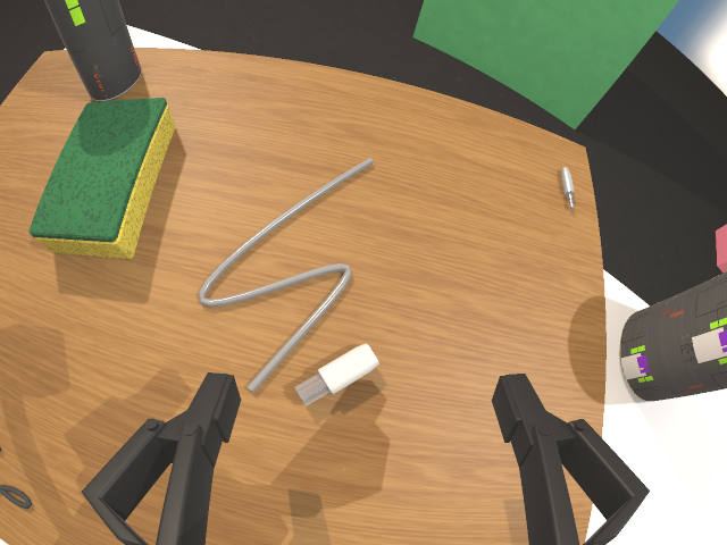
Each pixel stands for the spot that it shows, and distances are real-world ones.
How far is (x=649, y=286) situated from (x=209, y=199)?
1.644 metres

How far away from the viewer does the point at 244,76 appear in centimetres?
27.1

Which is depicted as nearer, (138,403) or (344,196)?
(138,403)

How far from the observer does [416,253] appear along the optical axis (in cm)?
23.4

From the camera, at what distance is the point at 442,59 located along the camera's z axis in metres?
1.512

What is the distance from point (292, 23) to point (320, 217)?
171.5 cm

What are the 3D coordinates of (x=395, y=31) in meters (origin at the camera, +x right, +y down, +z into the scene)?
(0.156, -1.165, 1.550)

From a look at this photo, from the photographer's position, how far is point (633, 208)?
54.49 inches

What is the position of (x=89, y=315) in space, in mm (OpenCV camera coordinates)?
(-170, 26, 189)

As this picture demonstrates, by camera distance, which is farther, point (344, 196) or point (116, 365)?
point (344, 196)

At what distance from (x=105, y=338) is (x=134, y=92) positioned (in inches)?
8.21

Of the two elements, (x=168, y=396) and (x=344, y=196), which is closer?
(x=168, y=396)

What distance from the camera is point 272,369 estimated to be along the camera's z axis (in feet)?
0.635

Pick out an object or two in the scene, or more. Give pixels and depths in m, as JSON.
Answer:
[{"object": "can", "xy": [678, 344], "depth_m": 0.174}, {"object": "sponge", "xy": [105, 178], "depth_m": 0.187}, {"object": "plug", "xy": [337, 374], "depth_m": 0.188}]

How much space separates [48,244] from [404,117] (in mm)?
275

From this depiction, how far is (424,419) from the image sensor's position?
19.9cm

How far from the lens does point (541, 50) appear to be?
1265mm

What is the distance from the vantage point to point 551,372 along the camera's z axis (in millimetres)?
219
